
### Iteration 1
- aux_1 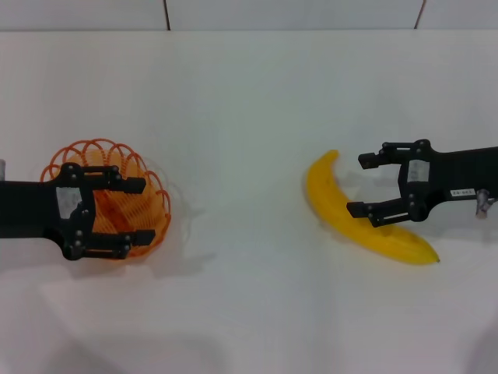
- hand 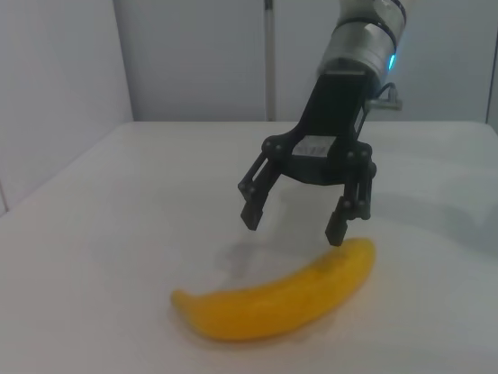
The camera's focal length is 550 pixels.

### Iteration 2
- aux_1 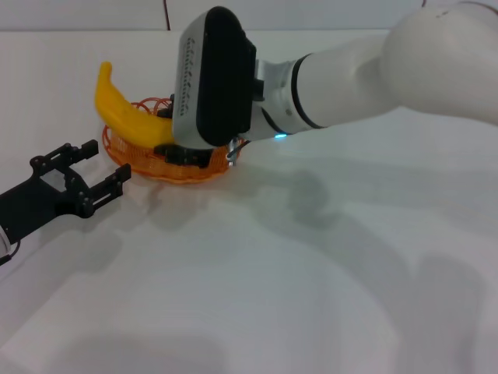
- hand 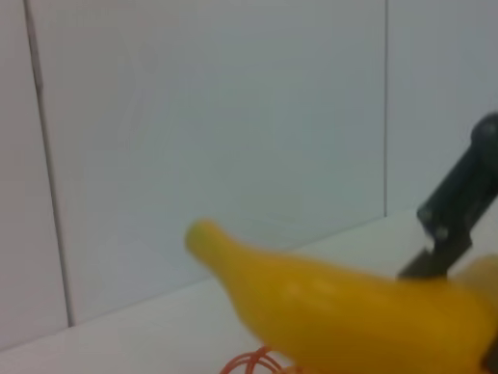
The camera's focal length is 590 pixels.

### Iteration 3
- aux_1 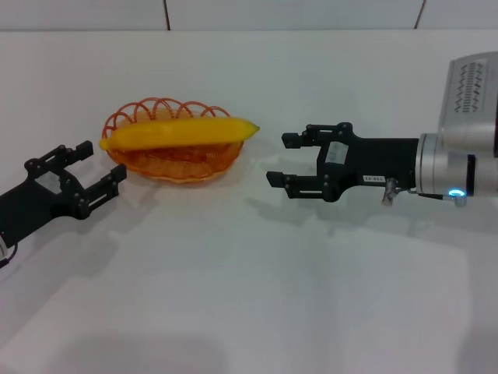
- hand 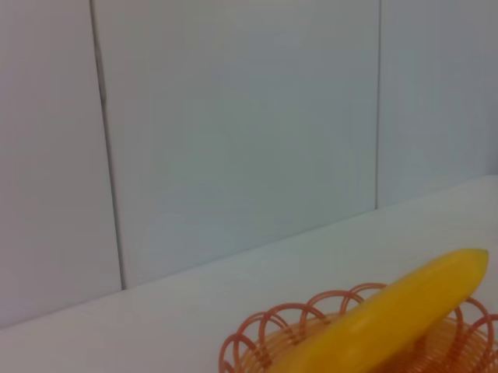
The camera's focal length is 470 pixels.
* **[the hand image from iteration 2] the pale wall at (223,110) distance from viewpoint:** 51.5cm
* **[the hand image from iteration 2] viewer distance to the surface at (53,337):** 44.2cm
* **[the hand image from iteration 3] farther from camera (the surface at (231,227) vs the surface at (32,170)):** the surface at (231,227)
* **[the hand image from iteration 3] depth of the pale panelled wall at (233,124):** 51.5cm
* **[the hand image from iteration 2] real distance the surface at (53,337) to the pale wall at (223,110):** 23.2cm
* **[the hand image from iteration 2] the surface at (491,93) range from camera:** 79.8cm
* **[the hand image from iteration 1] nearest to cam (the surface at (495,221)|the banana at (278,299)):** the banana at (278,299)
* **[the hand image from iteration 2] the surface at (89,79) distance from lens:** 43.2cm
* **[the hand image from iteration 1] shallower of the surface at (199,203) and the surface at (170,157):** the surface at (199,203)
